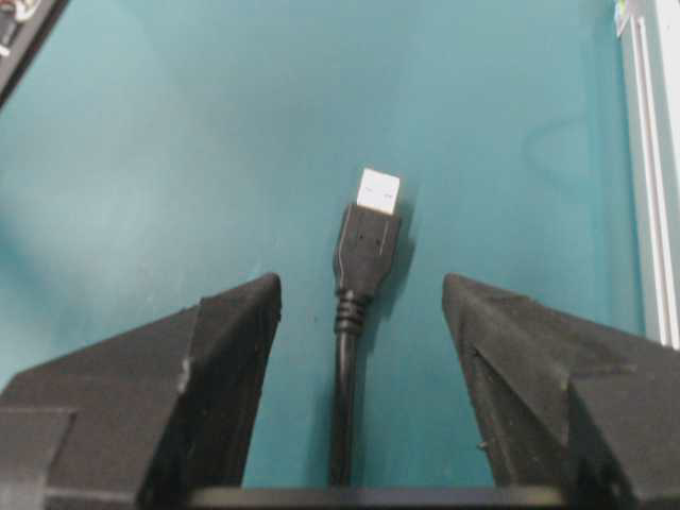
the teal mat near (158, 160) depth (from camera) - 21.3 cm
viewer distance to the point at (200, 24) - 24.0 cm
the point at (18, 340) distance from lens - 18.5 cm
the teal mat near (158, 160) to the point at (571, 218) dist - 12.6 cm
the point at (571, 218) range from camera - 20.4 cm
farther target (the point at (356, 20), the point at (316, 363)) - The point at (356, 20)
estimated depth of the point at (358, 101) - 22.5 cm
the point at (395, 325) distance from viewpoint - 18.8 cm
